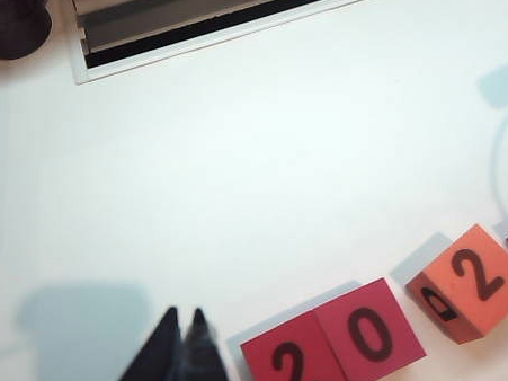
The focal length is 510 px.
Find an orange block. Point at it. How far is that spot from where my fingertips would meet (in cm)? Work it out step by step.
Where the fingertips would meet: at (183, 328), depth ~ 9.5 cm
Orange block: at (468, 290), depth ~ 32.1 cm
Forward = object depth - fingertip depth = 32.1 - 9.5 = 22.6 cm
Right of the fingertips ~ 15.6 cm
Down from the fingertips ~ 6.7 cm
Distance = sqrt(forward**2 + right**2 + down**2) = sqrt(22.6**2 + 15.6**2 + 6.7**2) = 28.3 cm
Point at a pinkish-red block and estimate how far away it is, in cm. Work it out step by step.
Position in the image: (365, 325)
Edges: (333, 350), (404, 315)
Apparent span = sqrt((404 - 333)**2 + (350 - 315)**2) = 79 px
True span ~ 4.9 cm
Distance from the camera = focal length * true span / apparent span = 510 * 4.9 / 79 = 31.6 cm
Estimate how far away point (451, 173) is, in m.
0.411
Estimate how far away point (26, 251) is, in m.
0.409
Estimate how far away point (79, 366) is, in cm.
36.6
